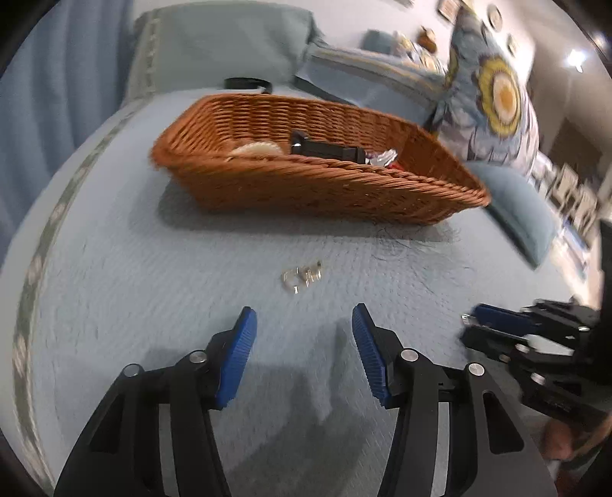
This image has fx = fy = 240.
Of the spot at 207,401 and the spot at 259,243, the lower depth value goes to the spot at 207,401.
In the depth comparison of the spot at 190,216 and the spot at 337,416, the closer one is the spot at 337,416.
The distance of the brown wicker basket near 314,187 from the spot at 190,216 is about 10.0 cm.
